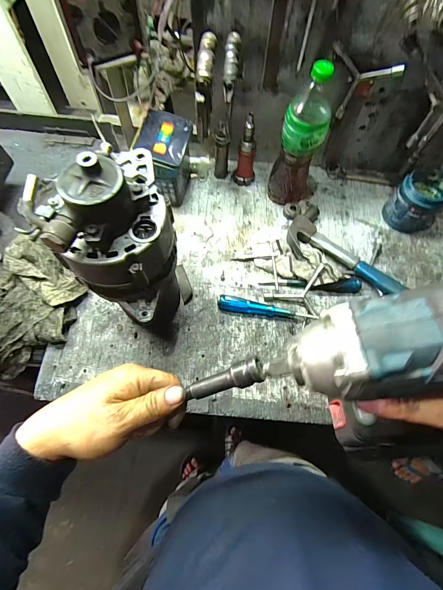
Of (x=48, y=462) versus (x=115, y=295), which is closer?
(x=48, y=462)

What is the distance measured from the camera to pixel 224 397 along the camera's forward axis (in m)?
0.518

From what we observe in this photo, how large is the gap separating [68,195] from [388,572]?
15.50 inches

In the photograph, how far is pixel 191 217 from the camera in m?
0.665

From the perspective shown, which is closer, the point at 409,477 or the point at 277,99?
the point at 277,99

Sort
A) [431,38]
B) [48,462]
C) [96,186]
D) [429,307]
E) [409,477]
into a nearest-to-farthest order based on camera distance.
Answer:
[429,307] → [48,462] → [96,186] → [431,38] → [409,477]

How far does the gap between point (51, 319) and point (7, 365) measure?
0.131 m

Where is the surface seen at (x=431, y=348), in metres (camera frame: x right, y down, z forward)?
(0.116, 0.029, 0.166)

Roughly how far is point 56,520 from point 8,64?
1436mm

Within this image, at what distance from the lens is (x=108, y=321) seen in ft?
1.847

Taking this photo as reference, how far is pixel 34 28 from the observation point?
945mm

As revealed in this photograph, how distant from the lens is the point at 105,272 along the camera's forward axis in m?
0.347

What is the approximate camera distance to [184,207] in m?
0.674

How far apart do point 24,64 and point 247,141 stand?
0.621 m

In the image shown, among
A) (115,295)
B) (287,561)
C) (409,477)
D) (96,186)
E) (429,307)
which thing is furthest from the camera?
(409,477)

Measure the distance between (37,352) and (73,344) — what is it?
0.082 meters

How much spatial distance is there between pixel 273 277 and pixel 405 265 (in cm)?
28.2

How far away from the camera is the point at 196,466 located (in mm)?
1179

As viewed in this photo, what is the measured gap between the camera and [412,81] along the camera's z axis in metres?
0.541

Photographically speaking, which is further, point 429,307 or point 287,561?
point 287,561

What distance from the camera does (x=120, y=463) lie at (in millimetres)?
1231

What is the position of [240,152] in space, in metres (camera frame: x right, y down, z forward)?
(0.041, -0.301, 0.640)

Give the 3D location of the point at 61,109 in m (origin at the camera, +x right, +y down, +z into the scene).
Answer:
(-0.592, -0.687, 1.118)
